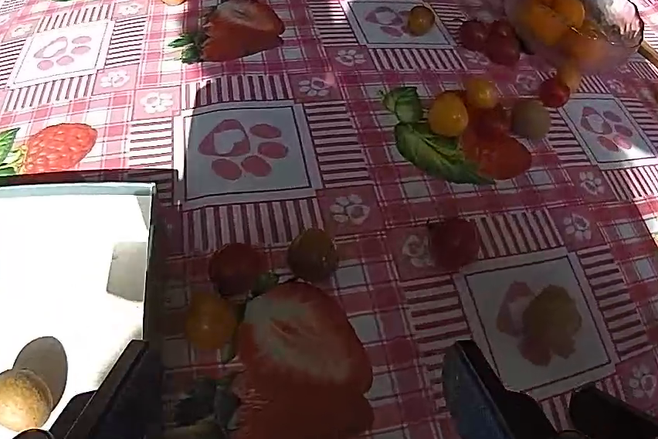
Which side of the photo is the yellow fruit at (449, 117) not on, right or left? Left.
If someone who confuses left with right were asked to point at the object on the right here, which would they point at, the yellow fruit at (449, 117) or the brownish fruit at (312, 253)? The brownish fruit.
